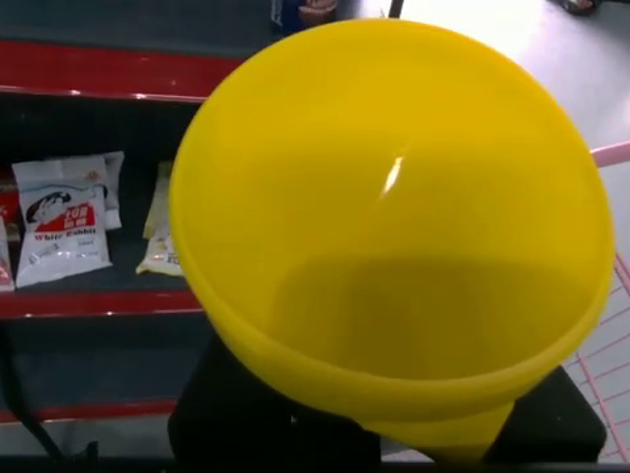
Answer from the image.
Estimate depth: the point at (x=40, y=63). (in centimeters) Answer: About 35.3 centimeters.
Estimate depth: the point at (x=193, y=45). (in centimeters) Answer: About 37.2 centimeters.
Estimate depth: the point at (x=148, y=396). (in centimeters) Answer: About 92.5 centimeters.
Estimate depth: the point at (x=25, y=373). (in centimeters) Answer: About 93.7 centimeters.
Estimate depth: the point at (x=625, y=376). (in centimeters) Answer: About 127.6 centimeters.
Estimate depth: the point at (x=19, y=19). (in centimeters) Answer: About 36.5 centimeters.
